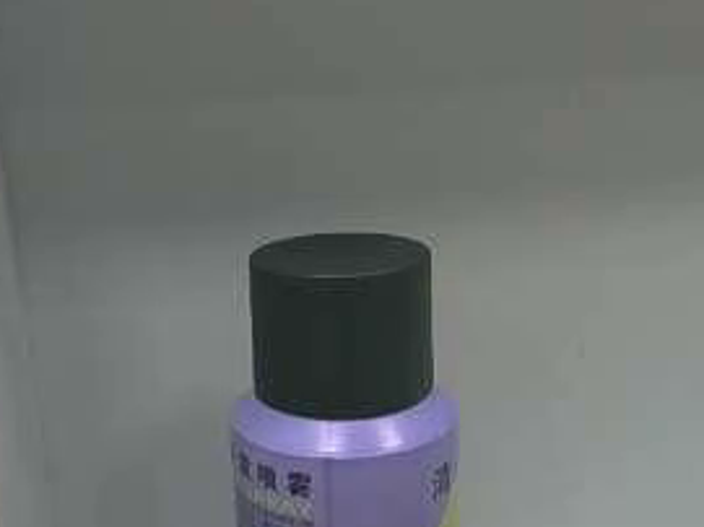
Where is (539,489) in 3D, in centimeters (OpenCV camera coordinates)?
(5.2, 6.3, 28.0)

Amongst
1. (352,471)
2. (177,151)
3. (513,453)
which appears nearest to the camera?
(352,471)

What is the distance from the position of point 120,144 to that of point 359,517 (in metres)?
0.112

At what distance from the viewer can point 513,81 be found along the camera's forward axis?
10.29 inches

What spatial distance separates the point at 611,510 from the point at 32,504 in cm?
16.3

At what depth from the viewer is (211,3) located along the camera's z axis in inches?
9.48

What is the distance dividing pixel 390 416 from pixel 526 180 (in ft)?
0.349

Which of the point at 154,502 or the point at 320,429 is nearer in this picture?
the point at 320,429

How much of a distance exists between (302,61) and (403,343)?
0.096m

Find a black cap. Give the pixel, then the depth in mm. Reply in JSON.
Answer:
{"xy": [344, 330], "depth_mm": 174}

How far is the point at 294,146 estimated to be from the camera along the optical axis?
0.824 ft

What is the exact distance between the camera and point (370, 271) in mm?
174

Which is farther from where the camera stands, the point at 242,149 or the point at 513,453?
the point at 513,453

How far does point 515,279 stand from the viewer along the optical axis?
10.61 inches

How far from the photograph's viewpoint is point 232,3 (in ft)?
0.794

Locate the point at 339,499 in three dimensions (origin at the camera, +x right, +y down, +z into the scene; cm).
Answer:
(-0.2, 4.1, 17.4)

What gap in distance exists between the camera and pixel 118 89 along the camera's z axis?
0.784 feet

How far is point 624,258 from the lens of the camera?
0.904 ft
